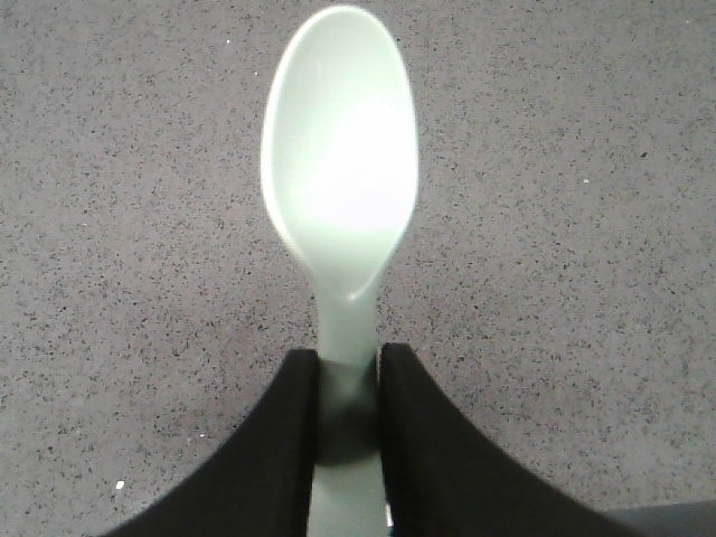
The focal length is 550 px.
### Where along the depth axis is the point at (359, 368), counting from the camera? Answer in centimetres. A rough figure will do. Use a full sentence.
Relative to the camera, the point at (359, 368) sits at a depth of 11 centimetres.

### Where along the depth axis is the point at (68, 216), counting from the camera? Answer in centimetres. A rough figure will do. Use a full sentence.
Relative to the camera, the point at (68, 216) sits at a depth of 39 centimetres.

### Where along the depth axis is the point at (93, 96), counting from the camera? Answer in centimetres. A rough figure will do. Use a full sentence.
Relative to the camera, the point at (93, 96) sits at a depth of 43 centimetres.

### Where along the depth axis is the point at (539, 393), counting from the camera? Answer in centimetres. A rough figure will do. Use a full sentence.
Relative to the camera, the point at (539, 393) sits at a depth of 37 centimetres.

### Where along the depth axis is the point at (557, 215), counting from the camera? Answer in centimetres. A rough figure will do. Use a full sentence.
Relative to the camera, the point at (557, 215) sits at a depth of 41 centimetres.

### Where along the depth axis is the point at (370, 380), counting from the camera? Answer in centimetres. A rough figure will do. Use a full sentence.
Relative to the camera, the point at (370, 380) sits at a depth of 11 centimetres.

